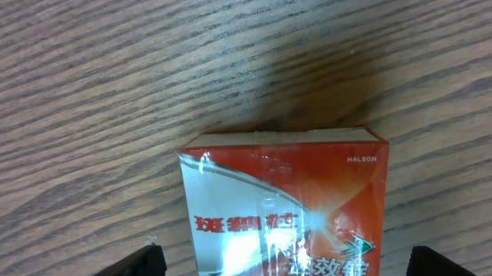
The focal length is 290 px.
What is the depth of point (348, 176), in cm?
9.2
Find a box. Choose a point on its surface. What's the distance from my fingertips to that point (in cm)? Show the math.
Where the fingertips would meet: at (281, 262), depth ≈ 9.5 cm
Box: at (286, 188), depth ≈ 9.5 cm
Forward = object depth − fingertip depth = 9.5 − 9.5 = 0.0 cm
Right of the fingertips ≈ 0.1 cm
Down from the fingertips ≈ -2.4 cm
Straight-line distance = √(forward² + right² + down²) = √(0.0² + 0.1² + (-2.4)²) = 2.4 cm
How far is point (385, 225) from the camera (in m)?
0.134
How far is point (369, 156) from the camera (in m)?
0.090
